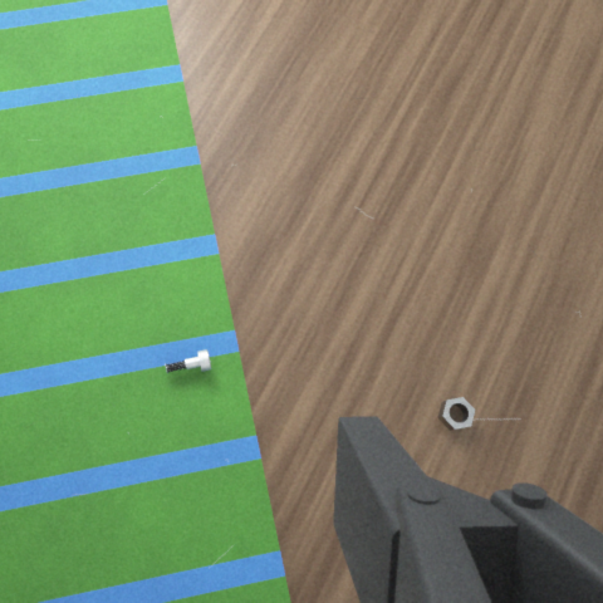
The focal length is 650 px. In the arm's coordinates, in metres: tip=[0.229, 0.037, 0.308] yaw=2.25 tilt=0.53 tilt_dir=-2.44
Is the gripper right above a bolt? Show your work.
Bolt: pixel (191, 363)
Going straight down, the gripper lands at: (191, 486)
Error right in the image ~ 0.000 m
Error up in the image ~ 0.064 m
Image right, in the arm's axes = (cos(yaw), sin(yaw)) = (cos(2.25), sin(2.25)) = (-0.628, 0.778)
Image up, in the arm's axes = (-sin(yaw), cos(yaw)) = (-0.778, -0.628)
Move = error right * image right + error up * image up = 0.000 * (-0.628, 0.778) + 0.064 * (-0.778, -0.628) = (-0.050, -0.040) m
Goal = tip + move = (0.229, 0.037) + (-0.050, -0.040) = (0.179, -0.003) m
Length of the move = sqrt((-0.050)**2 + (-0.040)**2) = 0.064 m
Lined up (within 0.02 m)? 0.064 >= 0.02, so no
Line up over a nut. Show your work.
Nut: pixel (465, 410)
Going straight down, the gripper lands at: (191, 486)
Error right in the image ~ 0.150 m
Error up in the image ~ 0.037 m
Image right, in the arm's axes = (cos(yaw), sin(yaw)) = (cos(2.25), sin(2.25)) = (-0.628, 0.778)
Image up, in the arm's axes = (-sin(yaw), cos(yaw)) = (-0.778, -0.628)
Move = error right * image right + error up * image up = 0.150 * (-0.628, 0.778) + 0.037 * (-0.778, -0.628) = (-0.123, 0.093) m
Goal = tip + move = (0.229, 0.037) + (-0.123, 0.093) = (0.106, 0.130) m
Length of the move = sqrt((-0.123)**2 + 0.093**2) = 0.154 m
Lined up before the move (within 0.02 m)? 0.154 >= 0.02, so no
